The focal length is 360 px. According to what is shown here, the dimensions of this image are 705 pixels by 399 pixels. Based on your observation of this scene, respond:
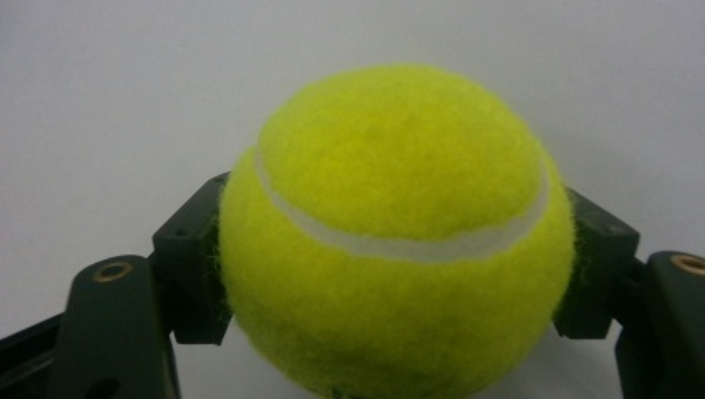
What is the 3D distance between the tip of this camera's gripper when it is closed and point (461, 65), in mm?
68

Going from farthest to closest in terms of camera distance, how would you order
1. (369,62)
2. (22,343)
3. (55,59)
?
1. (55,59)
2. (369,62)
3. (22,343)

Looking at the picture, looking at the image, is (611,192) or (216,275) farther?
(611,192)

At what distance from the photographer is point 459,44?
13.6 centimetres

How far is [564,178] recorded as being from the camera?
0.378 ft

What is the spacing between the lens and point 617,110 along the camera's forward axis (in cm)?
11.7

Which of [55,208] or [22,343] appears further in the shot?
[55,208]

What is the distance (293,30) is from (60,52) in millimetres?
123

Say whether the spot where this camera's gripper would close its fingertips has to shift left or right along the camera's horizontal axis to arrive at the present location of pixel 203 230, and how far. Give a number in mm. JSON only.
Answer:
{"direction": "left", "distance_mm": 39}

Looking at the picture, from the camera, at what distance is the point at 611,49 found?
123 mm

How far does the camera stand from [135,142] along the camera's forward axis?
15.4 centimetres

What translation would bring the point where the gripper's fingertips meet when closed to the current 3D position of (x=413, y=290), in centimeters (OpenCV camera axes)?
(0.0, 0.7, -6.0)

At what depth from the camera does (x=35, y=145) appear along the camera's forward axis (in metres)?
0.165

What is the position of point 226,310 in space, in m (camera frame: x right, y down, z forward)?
(-0.028, 0.025, 0.080)

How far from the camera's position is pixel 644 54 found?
121 millimetres

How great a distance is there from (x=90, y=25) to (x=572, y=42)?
0.219 metres

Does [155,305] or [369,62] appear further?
[369,62]

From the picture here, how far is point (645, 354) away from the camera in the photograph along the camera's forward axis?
64 millimetres

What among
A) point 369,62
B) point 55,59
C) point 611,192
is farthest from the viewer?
point 55,59

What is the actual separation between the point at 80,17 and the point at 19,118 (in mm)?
60

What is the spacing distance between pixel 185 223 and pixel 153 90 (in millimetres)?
114

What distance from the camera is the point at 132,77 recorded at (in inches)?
6.51

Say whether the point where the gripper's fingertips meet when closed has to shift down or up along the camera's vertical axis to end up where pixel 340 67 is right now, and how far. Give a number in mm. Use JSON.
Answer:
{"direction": "up", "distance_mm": 59}

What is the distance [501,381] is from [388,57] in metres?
0.118

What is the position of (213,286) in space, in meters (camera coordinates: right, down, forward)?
(-0.029, 0.018, 0.075)

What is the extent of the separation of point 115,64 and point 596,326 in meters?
0.210

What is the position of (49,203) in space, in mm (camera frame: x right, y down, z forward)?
(-130, 2, 154)
